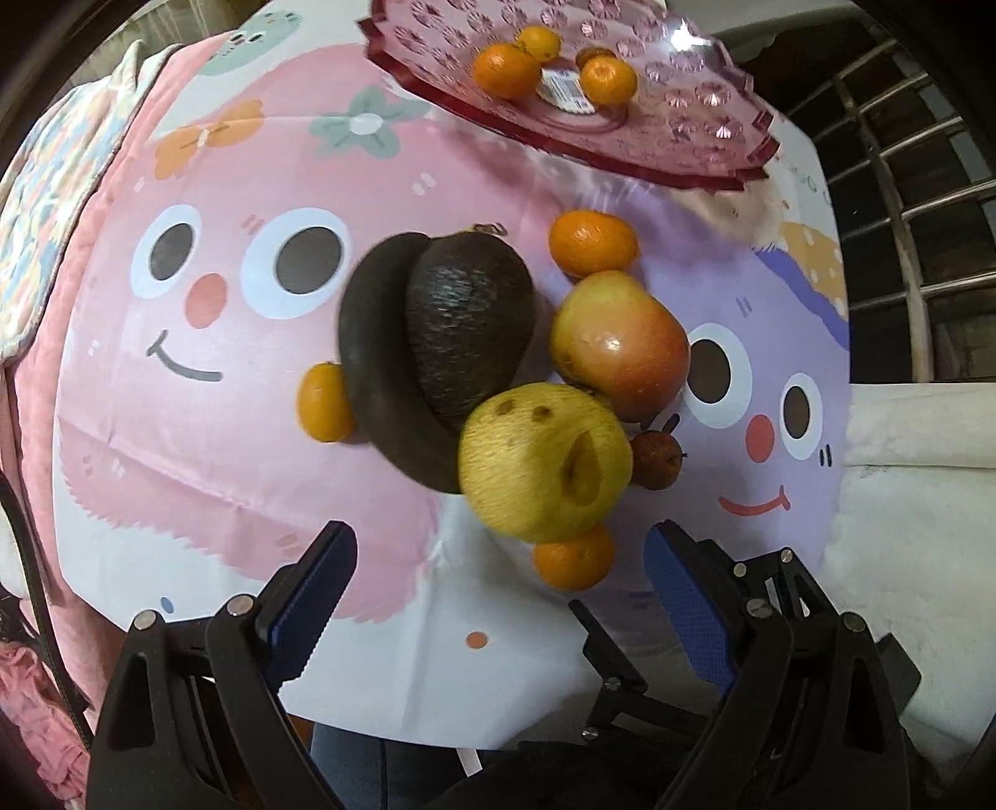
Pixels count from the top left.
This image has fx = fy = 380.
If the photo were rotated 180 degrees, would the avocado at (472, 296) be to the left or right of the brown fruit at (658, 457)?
right
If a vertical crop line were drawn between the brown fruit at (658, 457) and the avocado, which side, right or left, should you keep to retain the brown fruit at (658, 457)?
right
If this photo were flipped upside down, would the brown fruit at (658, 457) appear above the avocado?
yes
